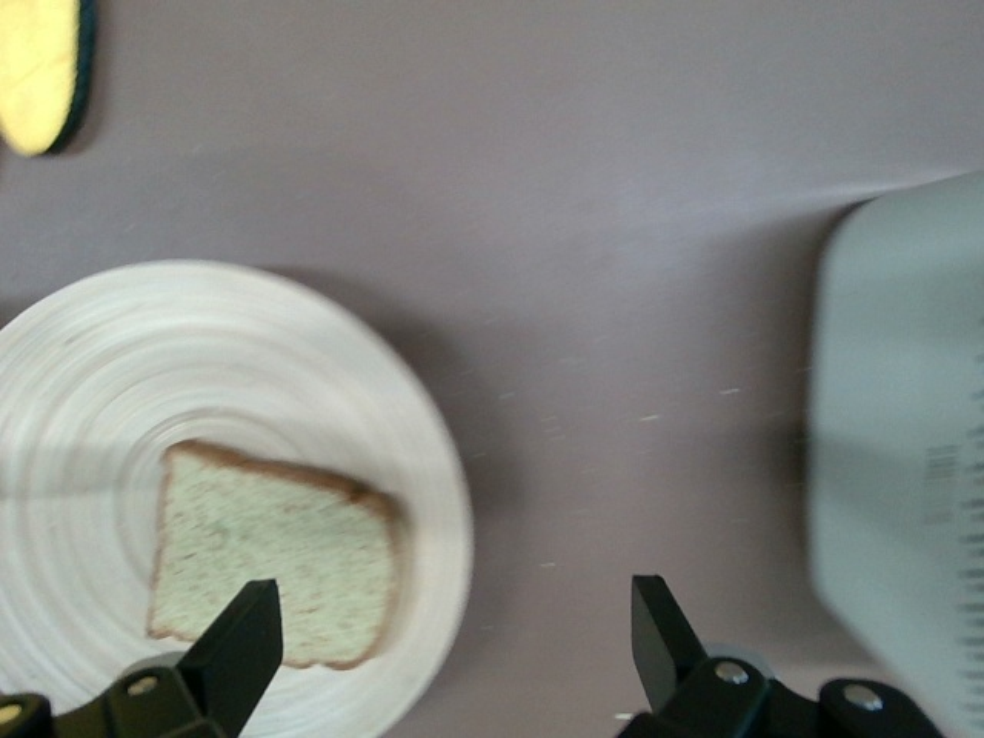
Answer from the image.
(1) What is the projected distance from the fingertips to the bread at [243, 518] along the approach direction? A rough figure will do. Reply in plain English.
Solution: The axial distance from the jaws to the bread at [243, 518] is 17 cm.
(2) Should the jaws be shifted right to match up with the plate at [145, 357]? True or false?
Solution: false
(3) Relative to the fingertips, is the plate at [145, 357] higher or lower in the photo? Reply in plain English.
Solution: In the photo, the plate at [145, 357] appears higher than the fingertips.
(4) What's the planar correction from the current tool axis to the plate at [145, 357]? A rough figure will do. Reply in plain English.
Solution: The sideways and vertical offset from the gripper's axis to the plate at [145, 357] is 18 cm left and 5 cm up.
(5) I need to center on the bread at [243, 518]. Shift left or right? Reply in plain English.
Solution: Horizontally, the bread at [243, 518] is offset from the gripper to the left.
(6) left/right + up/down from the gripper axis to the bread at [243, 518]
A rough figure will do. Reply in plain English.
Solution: The sideways and vertical offset from the gripper's axis to the bread at [243, 518] is 13 cm left and 4 cm down.
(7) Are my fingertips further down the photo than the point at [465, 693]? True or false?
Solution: False.
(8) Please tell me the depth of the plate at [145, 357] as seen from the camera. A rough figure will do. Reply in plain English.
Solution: From where the picture was taken, the plate at [145, 357] is about 32 cm away.
